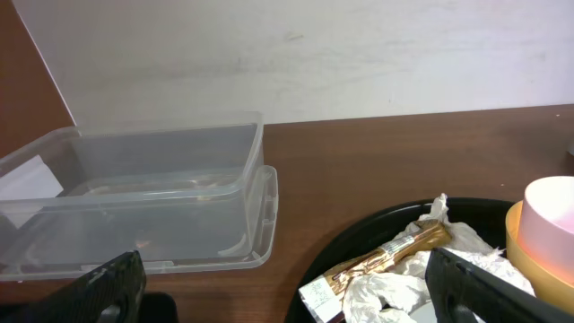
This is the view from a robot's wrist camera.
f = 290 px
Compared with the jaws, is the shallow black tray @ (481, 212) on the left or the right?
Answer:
Right
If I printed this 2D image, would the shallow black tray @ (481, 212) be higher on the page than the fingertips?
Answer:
Yes
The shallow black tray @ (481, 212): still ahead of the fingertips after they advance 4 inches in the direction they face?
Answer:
Yes
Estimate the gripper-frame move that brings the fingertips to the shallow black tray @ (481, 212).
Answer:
Right: 8.4 inches, down: 4.6 inches, forward: 7.5 inches
